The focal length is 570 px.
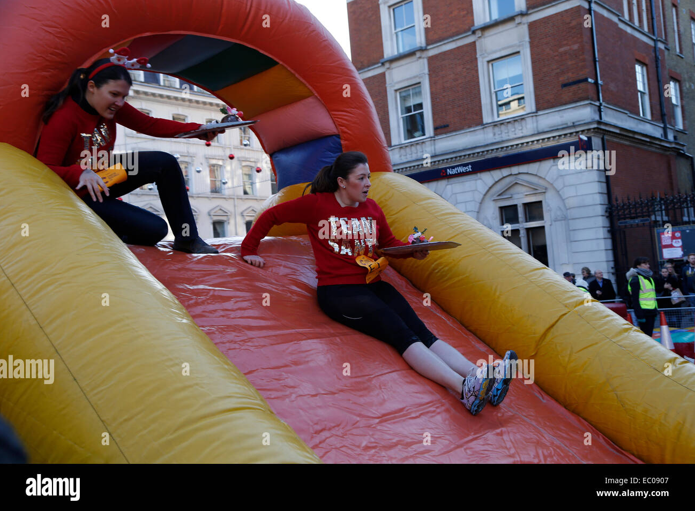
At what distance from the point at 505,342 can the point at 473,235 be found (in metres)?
0.81

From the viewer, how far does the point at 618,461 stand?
2811 millimetres

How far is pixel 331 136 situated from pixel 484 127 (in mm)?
11586

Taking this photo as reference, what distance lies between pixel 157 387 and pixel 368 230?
180 centimetres

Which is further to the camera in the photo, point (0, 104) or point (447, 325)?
point (447, 325)

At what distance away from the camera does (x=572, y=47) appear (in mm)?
13924

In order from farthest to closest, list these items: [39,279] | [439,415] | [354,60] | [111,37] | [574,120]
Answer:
[354,60]
[574,120]
[111,37]
[439,415]
[39,279]

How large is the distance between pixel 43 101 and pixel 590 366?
11.0 ft

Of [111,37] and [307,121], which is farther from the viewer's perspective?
[307,121]

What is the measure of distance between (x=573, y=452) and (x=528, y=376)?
0.66 m

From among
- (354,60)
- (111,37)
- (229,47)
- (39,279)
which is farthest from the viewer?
(354,60)

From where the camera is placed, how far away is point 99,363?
6.37 feet

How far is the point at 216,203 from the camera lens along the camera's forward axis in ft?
87.4

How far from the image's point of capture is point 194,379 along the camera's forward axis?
76.0 inches

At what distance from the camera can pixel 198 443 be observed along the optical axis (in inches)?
68.6

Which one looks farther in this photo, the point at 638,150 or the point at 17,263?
the point at 638,150

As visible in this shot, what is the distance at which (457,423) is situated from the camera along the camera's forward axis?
2.69 meters

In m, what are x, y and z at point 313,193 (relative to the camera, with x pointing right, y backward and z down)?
(-0.21, -3.56, -0.39)

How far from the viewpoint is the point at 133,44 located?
3941mm

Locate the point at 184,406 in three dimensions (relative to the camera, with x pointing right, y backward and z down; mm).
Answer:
(-526, -1835, 486)

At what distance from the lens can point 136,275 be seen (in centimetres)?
236

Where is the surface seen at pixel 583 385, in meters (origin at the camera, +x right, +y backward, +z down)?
(1.30, -3.13, 0.72)

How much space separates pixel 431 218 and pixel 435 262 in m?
0.36
